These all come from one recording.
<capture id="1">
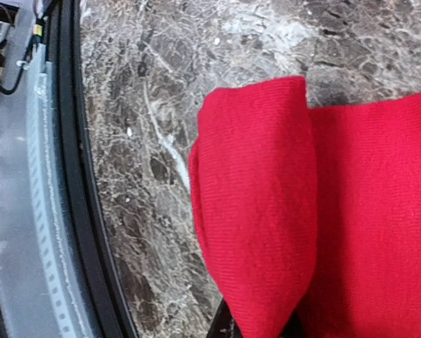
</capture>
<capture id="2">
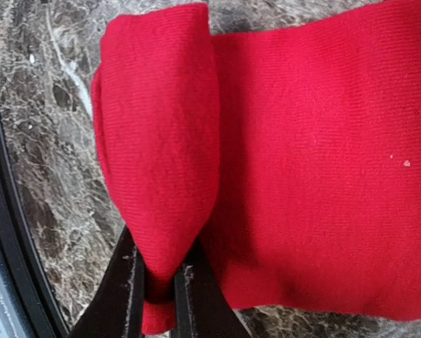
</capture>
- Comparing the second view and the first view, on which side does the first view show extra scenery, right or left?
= left
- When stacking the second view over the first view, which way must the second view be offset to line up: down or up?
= down
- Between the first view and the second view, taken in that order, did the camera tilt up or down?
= down
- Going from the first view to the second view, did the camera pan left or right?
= right
